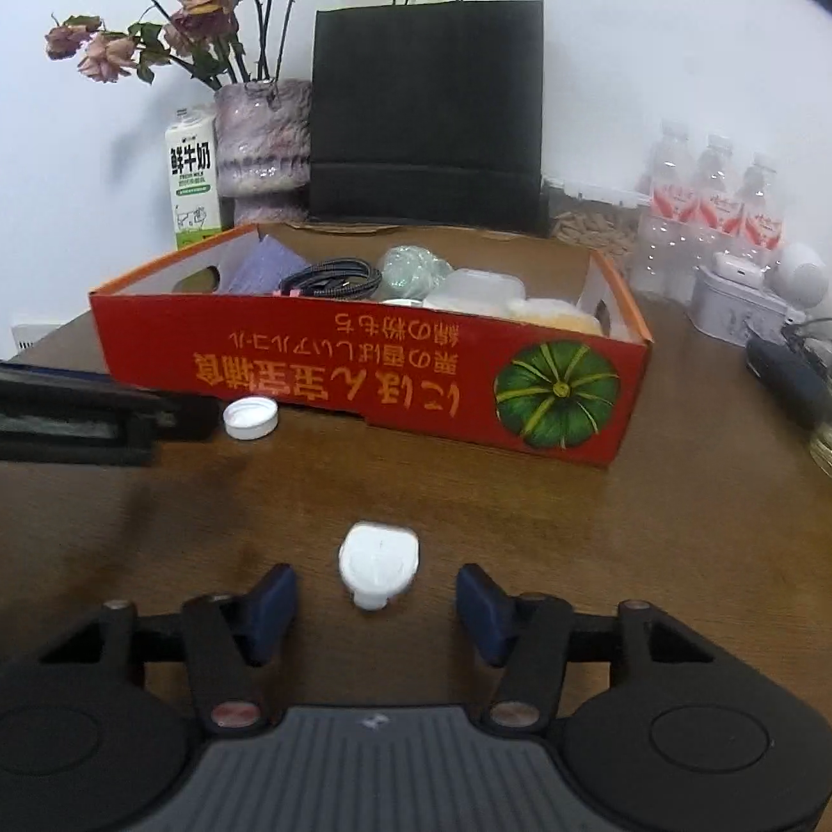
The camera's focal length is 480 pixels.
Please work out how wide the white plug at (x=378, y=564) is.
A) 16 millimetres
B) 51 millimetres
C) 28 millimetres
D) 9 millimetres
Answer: C
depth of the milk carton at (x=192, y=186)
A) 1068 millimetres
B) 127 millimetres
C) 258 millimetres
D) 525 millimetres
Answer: D
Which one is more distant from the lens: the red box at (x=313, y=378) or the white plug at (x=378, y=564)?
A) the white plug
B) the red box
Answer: B
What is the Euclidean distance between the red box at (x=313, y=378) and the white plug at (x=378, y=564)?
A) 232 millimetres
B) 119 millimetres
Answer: B
